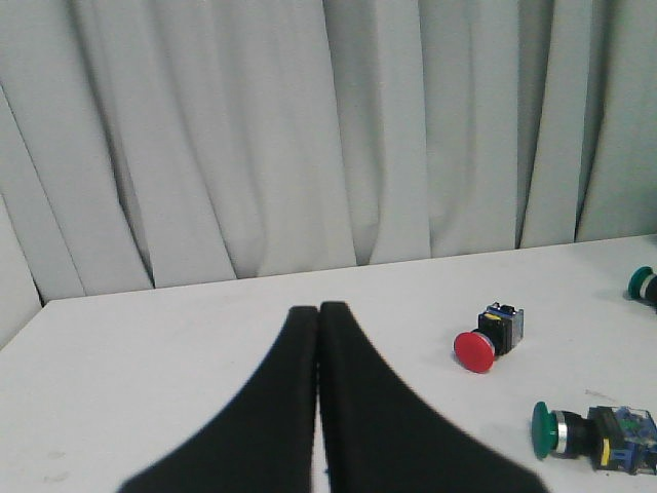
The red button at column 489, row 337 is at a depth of 18.9 in.
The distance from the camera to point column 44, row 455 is 17.4 in.
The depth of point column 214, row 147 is 25.1 in.
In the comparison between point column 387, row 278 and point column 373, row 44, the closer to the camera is point column 373, row 44.
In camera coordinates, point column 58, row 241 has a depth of 26.4 in.
